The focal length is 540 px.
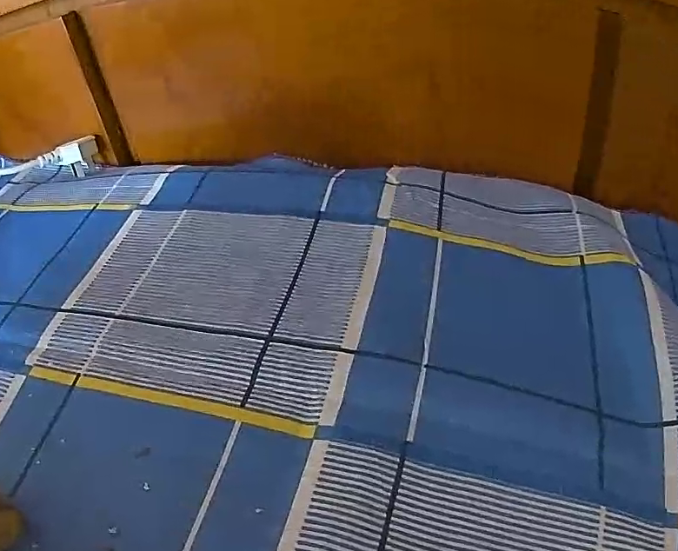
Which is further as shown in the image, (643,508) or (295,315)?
(295,315)

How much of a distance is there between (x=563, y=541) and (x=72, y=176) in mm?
454

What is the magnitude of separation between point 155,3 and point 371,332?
0.293 meters

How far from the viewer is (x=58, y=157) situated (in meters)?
0.421

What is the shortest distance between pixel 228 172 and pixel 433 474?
274 mm

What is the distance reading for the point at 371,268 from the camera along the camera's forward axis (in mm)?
311

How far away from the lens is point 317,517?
0.649 feet

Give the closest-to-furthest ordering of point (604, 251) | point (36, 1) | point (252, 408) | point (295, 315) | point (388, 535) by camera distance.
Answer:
point (388, 535) → point (252, 408) → point (295, 315) → point (604, 251) → point (36, 1)

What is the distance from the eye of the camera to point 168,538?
0.190m

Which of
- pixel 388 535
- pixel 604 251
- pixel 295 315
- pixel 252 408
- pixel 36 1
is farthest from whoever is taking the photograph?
pixel 36 1

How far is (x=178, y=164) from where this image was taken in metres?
0.453

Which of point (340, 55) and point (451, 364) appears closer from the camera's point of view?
point (451, 364)

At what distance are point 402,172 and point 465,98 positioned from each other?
75mm

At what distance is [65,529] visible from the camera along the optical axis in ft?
0.624

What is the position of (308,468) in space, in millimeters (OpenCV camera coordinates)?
(-12, 81, 215)

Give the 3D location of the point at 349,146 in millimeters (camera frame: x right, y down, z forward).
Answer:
(12, -102, 416)

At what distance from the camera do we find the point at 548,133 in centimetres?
37.1

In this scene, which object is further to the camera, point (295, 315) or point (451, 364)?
point (295, 315)

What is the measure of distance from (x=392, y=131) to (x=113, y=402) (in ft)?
0.923

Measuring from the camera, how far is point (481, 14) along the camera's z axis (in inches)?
12.89

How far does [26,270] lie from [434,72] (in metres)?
0.318

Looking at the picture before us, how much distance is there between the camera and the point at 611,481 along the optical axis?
0.688ft

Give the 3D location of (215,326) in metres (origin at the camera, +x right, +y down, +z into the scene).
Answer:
(-0.066, 0.027, 0.280)
